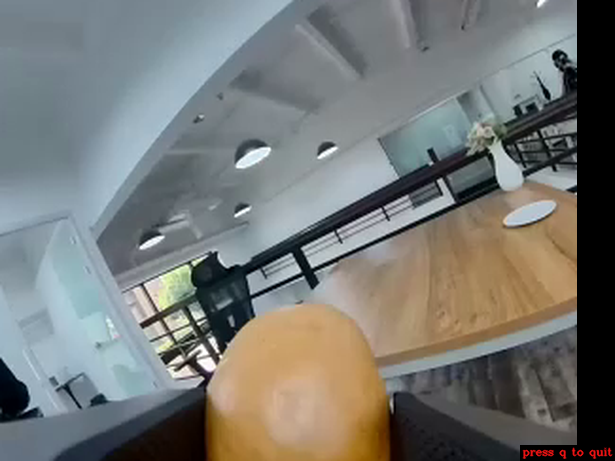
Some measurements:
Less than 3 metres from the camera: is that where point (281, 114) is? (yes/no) No
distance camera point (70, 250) Maybe 2.83 metres.
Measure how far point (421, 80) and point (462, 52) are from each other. It's about 1.12 metres.
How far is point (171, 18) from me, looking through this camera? Depth: 1.86 metres.
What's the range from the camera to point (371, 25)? Roughly 4.56 metres from the viewpoint.
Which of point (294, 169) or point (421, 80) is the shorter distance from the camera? Point (421, 80) is the nearer one.
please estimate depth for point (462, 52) Depth: 5.11 metres.
